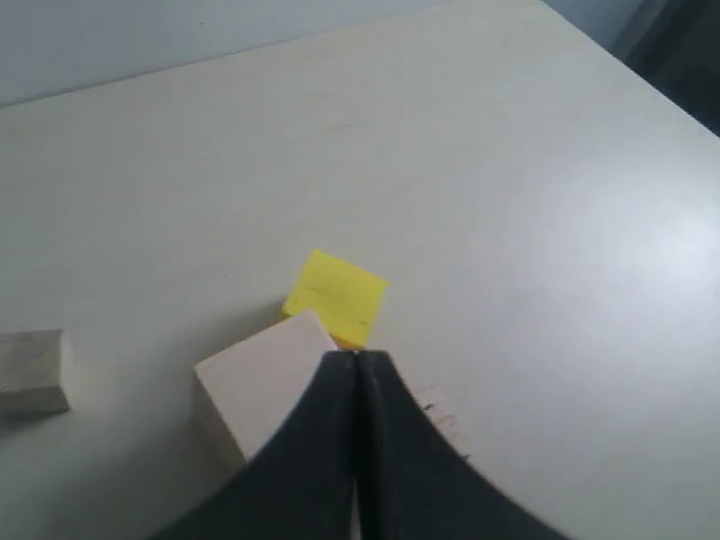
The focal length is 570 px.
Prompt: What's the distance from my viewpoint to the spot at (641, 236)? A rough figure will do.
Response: About 59 cm.

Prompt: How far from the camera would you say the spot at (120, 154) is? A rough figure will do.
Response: About 49 cm.

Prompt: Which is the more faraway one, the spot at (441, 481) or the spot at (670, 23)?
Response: The spot at (670, 23).

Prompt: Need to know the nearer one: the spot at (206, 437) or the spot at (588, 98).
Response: The spot at (206, 437).

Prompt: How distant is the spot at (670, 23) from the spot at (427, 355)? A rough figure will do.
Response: About 137 cm.

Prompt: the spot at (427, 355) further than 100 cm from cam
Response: Nope.

